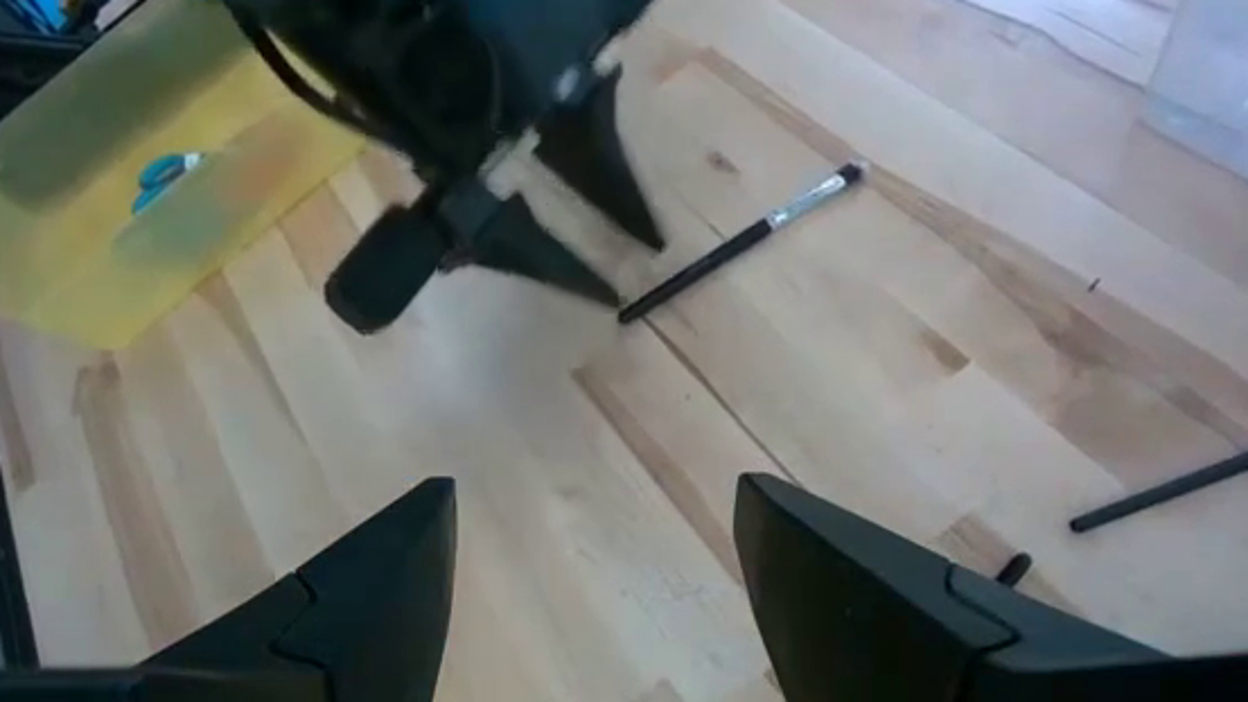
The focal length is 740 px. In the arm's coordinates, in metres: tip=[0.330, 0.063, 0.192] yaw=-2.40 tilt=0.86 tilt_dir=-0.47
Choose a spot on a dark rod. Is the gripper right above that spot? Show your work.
Dark rod: pixel (1235, 466)
Spot straight below the gripper: (771, 646)
Offset right in the picture ≈ 0.163 m
Offset up in the picture ≈ 0.054 m
Picture right, in the arm's axes = (cos(yaw), sin(yaw)) = (cos(-2.40), sin(-2.40)) = (-0.737, -0.675)
Picture up, in the arm's axes = (-sin(yaw), cos(yaw)) = (0.675, -0.737)
Move = offset right × picture right + offset up × picture up = 0.163 × (-0.737, -0.675) + 0.054 × (0.675, -0.737) = (-0.084, -0.150) m
Goal = tip + move = (0.330, 0.063) + (-0.084, -0.150) = (0.246, -0.087) m
Length of the move = √((-0.084)² + (-0.150)²) = 0.172 m
Lined up (within 0.02 m)? 0.172 ≥ 0.02, so no
